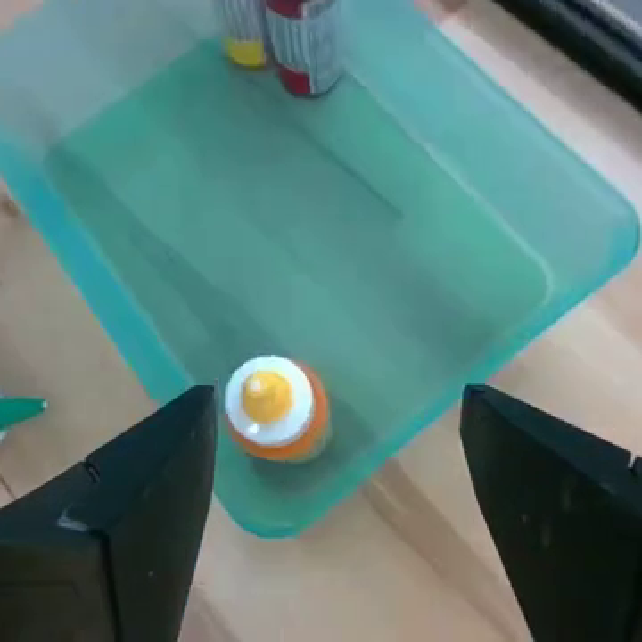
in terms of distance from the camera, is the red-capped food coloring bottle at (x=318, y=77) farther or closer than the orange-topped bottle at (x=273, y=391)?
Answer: farther
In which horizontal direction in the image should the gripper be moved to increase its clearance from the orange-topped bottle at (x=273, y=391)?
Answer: right
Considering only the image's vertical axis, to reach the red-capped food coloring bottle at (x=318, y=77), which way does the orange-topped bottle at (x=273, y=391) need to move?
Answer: up
